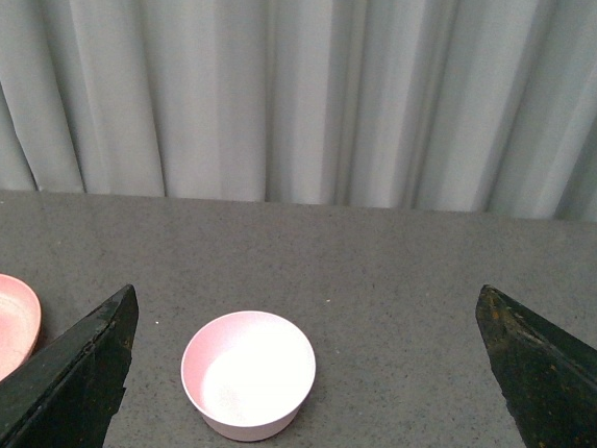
gripper pushed 410 millimeters where it points... still short of the bowl at (x=249, y=362)?
[1] No
[2] Yes
=> [1]
What side-to-side motion aligns the claw with the bowl at (x=249, y=362)?
[1] right by 25 millimeters
[2] left by 25 millimeters
=> [2]
Camera frame question: should the TCP go up or down to point at the bowl at (x=249, y=362)?
[1] up
[2] down
=> [2]
